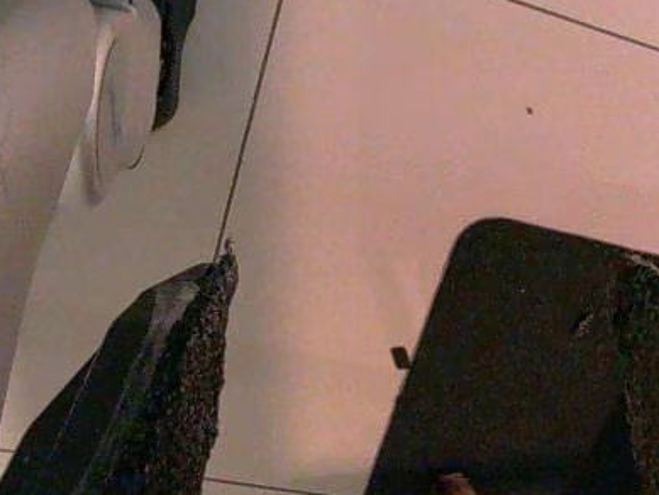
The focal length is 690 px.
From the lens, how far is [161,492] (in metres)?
0.08

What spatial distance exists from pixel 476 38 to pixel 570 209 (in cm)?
19.3

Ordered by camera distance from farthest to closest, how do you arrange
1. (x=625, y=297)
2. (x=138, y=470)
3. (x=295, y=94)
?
(x=295, y=94) → (x=625, y=297) → (x=138, y=470)

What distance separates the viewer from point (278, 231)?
0.65 metres

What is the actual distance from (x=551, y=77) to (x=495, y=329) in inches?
10.88

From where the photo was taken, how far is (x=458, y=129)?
62.9 cm

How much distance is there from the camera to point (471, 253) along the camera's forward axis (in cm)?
71.9

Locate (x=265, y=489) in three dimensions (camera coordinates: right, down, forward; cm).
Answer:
(-7.2, 27.1, 79.9)

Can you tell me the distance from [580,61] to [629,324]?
22.63 inches

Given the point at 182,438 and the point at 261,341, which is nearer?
the point at 182,438

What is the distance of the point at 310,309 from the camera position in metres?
0.68

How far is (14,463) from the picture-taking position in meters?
0.08

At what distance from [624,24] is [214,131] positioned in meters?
0.39

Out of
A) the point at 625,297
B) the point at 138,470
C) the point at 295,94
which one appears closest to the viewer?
the point at 138,470

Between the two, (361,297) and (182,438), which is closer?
(182,438)

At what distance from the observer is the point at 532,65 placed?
615 mm

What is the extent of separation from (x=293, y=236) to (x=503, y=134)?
0.720ft

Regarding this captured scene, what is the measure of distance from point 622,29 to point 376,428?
463 mm

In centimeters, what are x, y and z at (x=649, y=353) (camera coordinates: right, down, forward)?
(4.6, 1.5, 9.8)

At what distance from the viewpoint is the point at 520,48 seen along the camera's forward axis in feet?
2.00

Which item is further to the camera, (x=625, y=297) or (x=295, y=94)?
(x=295, y=94)

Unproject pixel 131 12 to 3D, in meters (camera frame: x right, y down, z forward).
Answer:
(-0.099, -0.117, 0.340)

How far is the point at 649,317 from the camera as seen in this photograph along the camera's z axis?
9.9cm
